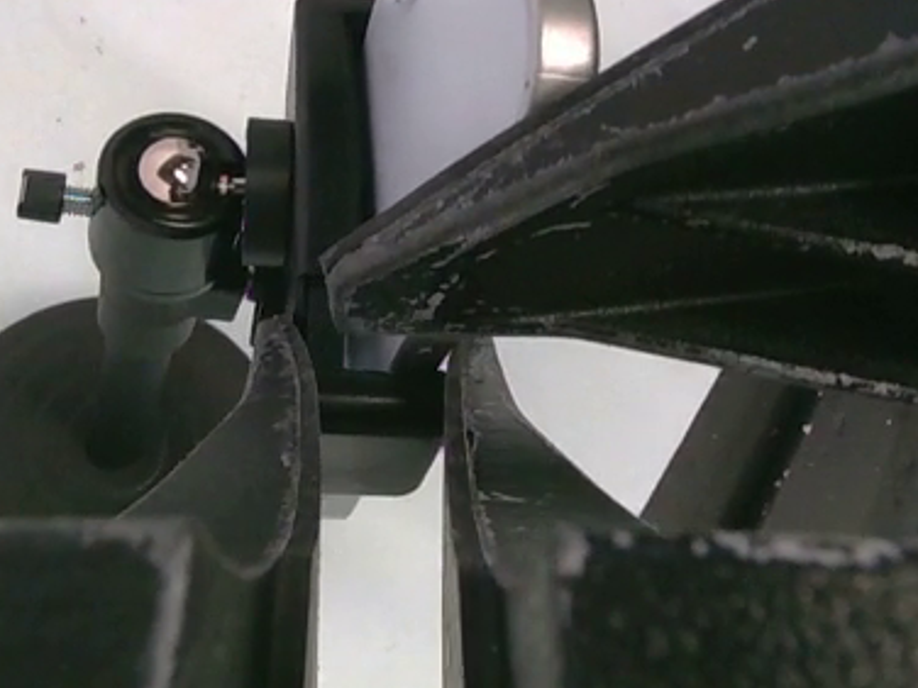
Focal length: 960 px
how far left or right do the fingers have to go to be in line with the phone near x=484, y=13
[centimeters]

Right: 1.2 cm.

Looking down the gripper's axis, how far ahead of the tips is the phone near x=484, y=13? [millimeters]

10 mm.

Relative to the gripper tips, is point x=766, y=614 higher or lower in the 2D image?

Lower.

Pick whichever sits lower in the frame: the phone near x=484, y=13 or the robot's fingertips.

The robot's fingertips.

